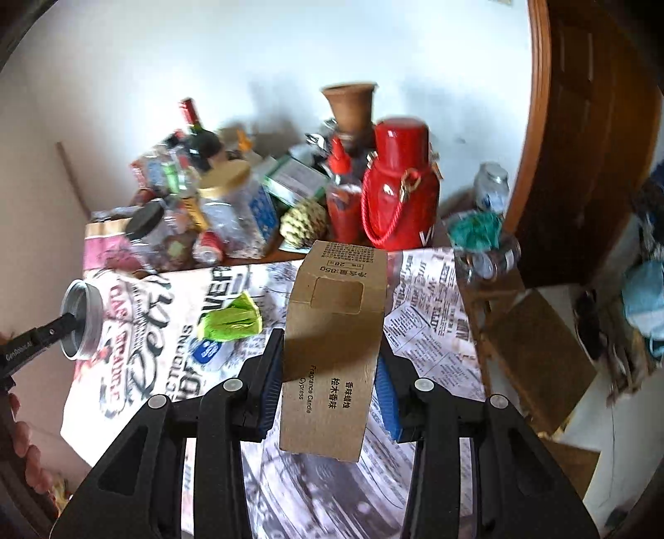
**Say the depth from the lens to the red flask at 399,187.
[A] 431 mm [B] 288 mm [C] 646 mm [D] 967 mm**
B

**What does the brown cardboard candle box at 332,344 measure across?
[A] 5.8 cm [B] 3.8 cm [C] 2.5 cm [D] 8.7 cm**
B

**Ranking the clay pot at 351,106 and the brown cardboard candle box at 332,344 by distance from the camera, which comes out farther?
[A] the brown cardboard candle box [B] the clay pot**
B

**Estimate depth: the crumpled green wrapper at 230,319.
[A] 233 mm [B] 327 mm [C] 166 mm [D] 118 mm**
B

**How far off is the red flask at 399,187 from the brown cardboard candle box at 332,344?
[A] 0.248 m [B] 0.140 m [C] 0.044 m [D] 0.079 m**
A

